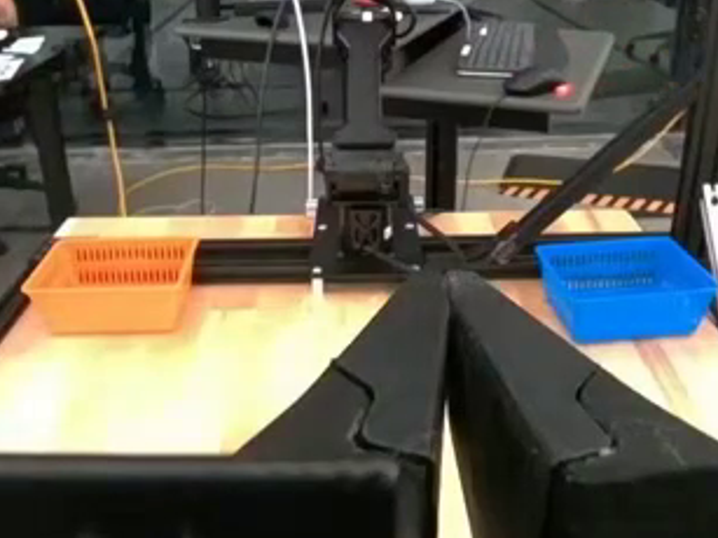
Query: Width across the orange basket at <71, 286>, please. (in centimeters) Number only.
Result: 15.9
